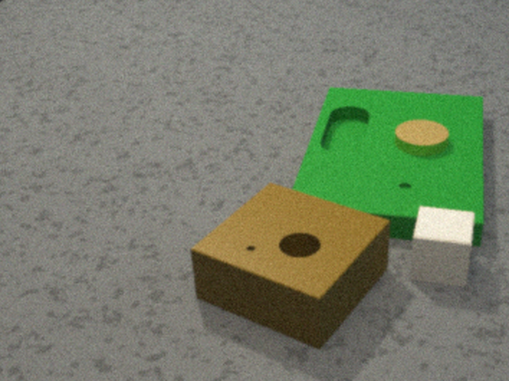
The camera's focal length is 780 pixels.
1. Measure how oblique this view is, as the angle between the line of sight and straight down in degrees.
57°
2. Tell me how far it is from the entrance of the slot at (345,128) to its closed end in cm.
1.1 centimetres
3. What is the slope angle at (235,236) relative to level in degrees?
0°
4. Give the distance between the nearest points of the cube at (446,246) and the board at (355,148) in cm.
0.7 centimetres
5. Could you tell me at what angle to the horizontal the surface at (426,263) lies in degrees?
90°
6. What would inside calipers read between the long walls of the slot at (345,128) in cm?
2.9 centimetres
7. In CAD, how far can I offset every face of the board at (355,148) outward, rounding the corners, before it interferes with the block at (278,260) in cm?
0.5 centimetres
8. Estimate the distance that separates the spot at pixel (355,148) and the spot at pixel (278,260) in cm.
16.9 centimetres
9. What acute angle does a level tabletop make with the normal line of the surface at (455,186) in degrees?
90°
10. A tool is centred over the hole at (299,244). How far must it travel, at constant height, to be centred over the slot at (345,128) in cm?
15.9 centimetres
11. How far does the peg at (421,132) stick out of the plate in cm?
0.8 centimetres
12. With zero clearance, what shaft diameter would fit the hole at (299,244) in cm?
2.2 centimetres
